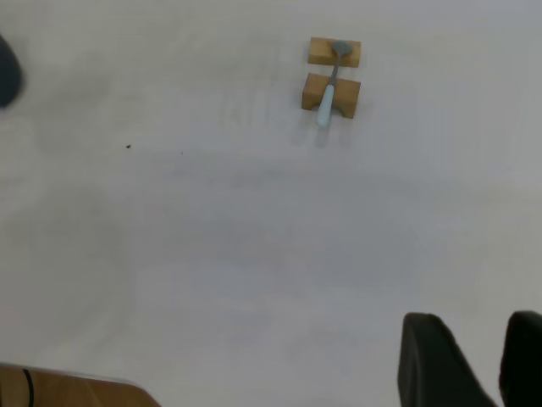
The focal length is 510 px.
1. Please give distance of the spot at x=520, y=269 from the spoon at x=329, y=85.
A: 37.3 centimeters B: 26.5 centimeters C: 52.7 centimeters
B
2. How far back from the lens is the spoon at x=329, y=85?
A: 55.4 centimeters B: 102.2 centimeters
A
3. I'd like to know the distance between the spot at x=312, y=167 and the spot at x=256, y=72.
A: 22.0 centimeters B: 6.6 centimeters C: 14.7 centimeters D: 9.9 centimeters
C
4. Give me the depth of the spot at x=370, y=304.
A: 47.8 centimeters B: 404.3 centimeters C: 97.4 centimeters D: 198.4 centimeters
A
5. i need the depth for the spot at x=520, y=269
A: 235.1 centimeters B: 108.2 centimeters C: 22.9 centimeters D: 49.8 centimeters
D
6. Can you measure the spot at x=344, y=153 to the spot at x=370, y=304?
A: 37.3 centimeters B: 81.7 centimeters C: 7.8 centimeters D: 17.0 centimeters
D
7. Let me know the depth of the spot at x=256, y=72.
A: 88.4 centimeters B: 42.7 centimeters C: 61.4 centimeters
C
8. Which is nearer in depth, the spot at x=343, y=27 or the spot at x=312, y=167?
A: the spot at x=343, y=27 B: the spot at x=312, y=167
B
